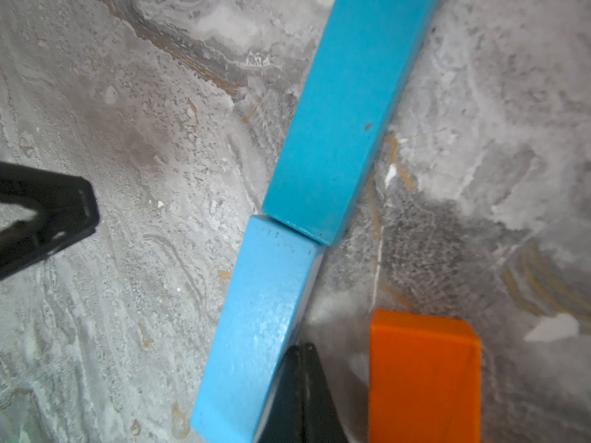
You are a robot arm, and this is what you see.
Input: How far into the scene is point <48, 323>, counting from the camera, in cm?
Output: 16.8 centimetres
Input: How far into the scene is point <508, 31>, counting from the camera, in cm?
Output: 7.1 centimetres
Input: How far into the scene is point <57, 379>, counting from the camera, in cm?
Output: 16.4 centimetres
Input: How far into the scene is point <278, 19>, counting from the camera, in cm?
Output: 10.1 centimetres
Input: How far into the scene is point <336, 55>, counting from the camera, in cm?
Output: 7.5 centimetres
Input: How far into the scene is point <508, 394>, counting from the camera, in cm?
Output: 7.2 centimetres
